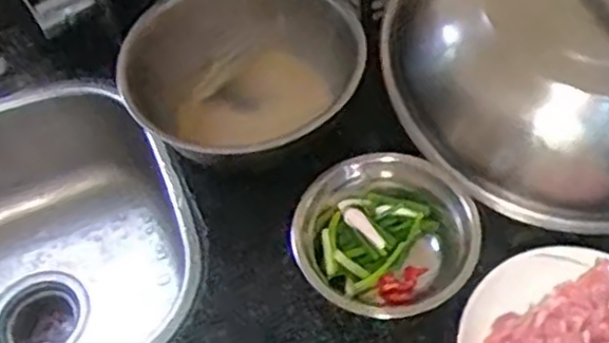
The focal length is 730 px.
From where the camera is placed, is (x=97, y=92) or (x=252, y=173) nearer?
(x=252, y=173)

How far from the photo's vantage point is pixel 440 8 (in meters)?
0.69

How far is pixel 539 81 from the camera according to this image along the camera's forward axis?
635 millimetres

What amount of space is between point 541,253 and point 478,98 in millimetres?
155

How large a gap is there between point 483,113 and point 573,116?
79mm

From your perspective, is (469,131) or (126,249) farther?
(126,249)

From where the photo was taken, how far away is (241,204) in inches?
28.05

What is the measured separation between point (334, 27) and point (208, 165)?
0.653 feet

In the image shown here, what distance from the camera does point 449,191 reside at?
0.65m

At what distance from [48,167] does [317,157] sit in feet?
1.19

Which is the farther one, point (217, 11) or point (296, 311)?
point (217, 11)

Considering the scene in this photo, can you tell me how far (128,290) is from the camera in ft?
2.78

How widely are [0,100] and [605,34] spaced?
61.7 centimetres

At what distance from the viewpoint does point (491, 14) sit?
673 mm

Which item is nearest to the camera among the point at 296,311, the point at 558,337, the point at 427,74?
the point at 558,337

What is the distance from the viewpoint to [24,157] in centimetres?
88.8

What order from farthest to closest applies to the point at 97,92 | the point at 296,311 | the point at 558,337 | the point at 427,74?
the point at 97,92
the point at 427,74
the point at 296,311
the point at 558,337

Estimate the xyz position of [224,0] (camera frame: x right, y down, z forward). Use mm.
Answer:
(-84, -180, 765)

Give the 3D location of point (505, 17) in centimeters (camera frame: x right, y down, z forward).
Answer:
(18.8, -14.5, 66.9)

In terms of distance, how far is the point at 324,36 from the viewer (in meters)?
0.78

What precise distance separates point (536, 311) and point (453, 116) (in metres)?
0.19

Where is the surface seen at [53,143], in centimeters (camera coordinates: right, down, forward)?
(-29.6, -3.4, 87.6)

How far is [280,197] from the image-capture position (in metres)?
0.71
